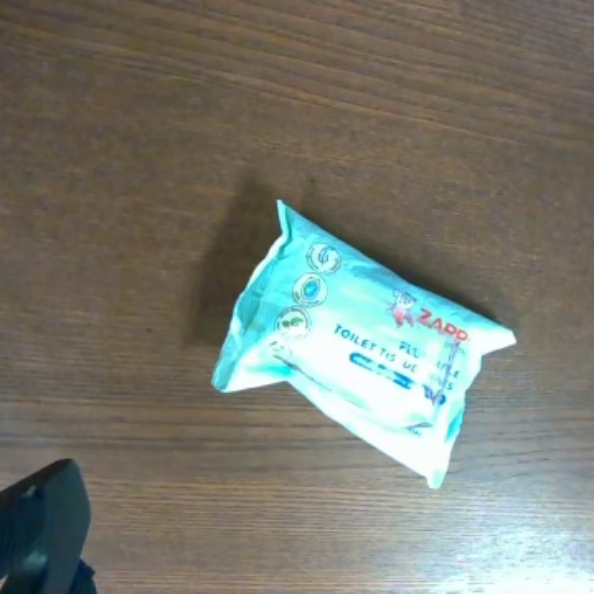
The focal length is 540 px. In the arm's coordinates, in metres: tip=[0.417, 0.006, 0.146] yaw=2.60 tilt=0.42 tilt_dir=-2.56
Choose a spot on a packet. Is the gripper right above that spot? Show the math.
Packet: pixel (378, 347)
Where the gripper would land: (297, 358)
Gap right in the image ≈ 0.033 m
Gap up in the image ≈ 0.003 m
Image right, in the arm's axes = (cos(yaw), sin(yaw)) = (cos(2.60), sin(2.60)) = (-0.857, 0.516)
Image up, in the arm's axes = (-sin(yaw), cos(yaw)) = (-0.516, -0.857)
Move = gap right · image right + gap up · image up = 0.033 · (-0.857, 0.516) + 0.003 · (-0.516, -0.857) = (-0.030, 0.014) m
Goal = tip + move = (0.417, 0.006) + (-0.030, 0.014) = (0.387, 0.020) m
Length of the move = √((-0.030)² + 0.014²) = 0.033 m
Lined up (within 0.02 m)? 0.033 ≥ 0.02, so no
